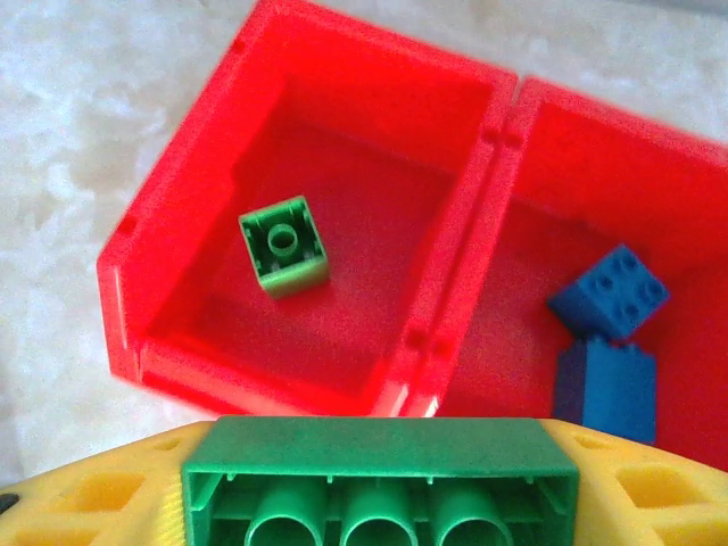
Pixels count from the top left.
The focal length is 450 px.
For pixel (x=269, y=22) versus the green brick at (x=381, y=461), closer to the camera is the green brick at (x=381, y=461).
The estimated distance from the green brick at (x=381, y=461) to the green cube at (x=284, y=246) is 6 inches.
From the lens, the green cube at (x=284, y=246) is about 8 inches away.
Pixel (x=14, y=344) appears at a camera distance of 9 inches.
Of pixel (x=290, y=83) and pixel (x=375, y=400), the one nearer the lens is pixel (x=375, y=400).
A straight line from pixel (x=598, y=429) to pixel (x=269, y=22) would be 9 inches long.
The camera is separated from pixel (x=598, y=429) by 8 inches.
The camera sees pixel (x=134, y=362) at a depth of 7 inches.
